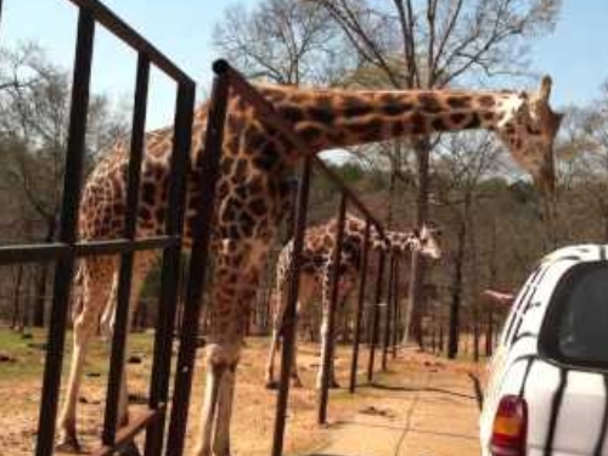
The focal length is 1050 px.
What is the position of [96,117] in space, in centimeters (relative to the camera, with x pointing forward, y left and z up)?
(993, 196, 104)

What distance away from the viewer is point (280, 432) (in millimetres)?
6862

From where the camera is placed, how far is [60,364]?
3.21 m

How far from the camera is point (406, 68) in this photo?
29120 millimetres

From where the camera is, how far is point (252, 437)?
28.2 feet

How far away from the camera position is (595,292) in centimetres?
423

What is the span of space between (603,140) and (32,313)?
881 inches

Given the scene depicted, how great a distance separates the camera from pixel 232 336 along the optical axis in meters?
6.67

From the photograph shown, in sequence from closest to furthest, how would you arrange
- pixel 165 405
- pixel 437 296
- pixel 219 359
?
pixel 165 405
pixel 219 359
pixel 437 296

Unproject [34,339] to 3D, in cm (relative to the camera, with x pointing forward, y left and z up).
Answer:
(1653, 424, -176)

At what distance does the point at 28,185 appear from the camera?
746cm

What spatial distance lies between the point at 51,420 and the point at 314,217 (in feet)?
100

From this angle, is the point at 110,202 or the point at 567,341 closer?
the point at 567,341

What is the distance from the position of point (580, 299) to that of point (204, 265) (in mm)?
1951

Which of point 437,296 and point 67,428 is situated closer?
point 67,428

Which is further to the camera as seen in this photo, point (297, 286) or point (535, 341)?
point (297, 286)

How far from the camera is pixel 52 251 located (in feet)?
10.2

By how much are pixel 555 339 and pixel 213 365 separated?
2932 millimetres

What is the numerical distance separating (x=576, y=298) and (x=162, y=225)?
12.0 ft

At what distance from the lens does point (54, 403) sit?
3192 millimetres

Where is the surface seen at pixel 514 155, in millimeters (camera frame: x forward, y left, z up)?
(8254, -1652, 571)

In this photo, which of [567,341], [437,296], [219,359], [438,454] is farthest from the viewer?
[437,296]

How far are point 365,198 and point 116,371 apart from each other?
35173 mm
